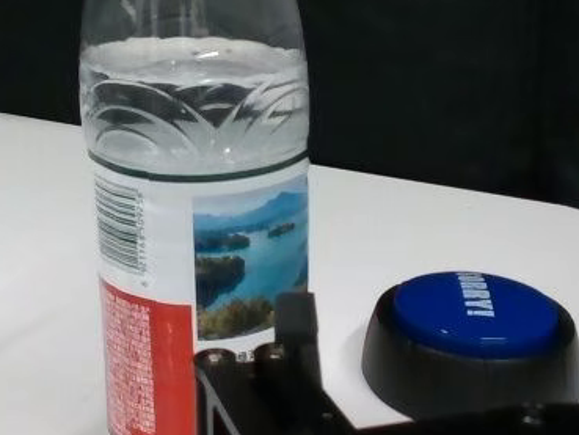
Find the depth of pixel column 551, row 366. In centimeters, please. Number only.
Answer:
35.9
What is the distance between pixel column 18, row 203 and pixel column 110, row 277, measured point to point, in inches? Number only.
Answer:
13.7
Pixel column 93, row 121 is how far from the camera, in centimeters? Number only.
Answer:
24.9
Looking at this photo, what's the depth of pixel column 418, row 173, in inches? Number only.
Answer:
25.6
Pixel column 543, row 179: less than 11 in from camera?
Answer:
no
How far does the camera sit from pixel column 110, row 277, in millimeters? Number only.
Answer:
264
